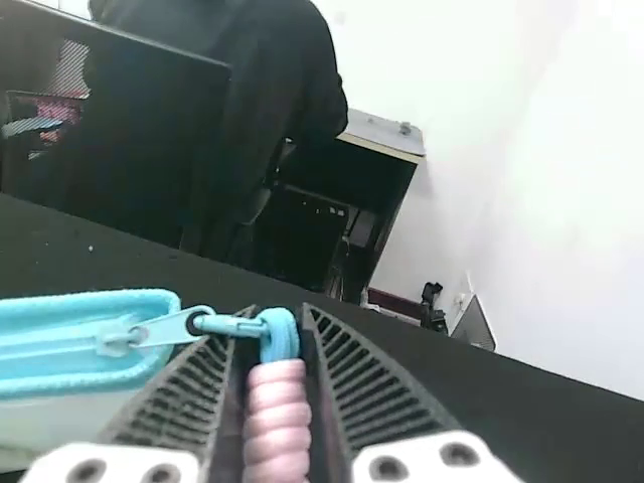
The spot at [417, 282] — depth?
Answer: 2027 mm
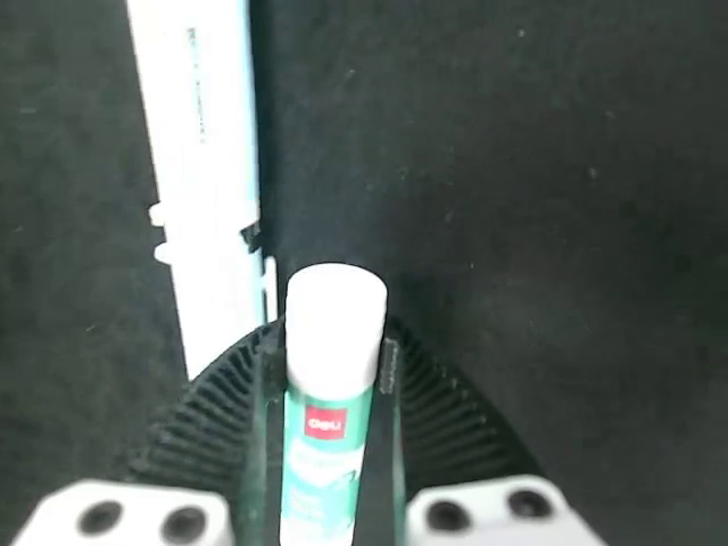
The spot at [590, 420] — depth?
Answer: 167 mm
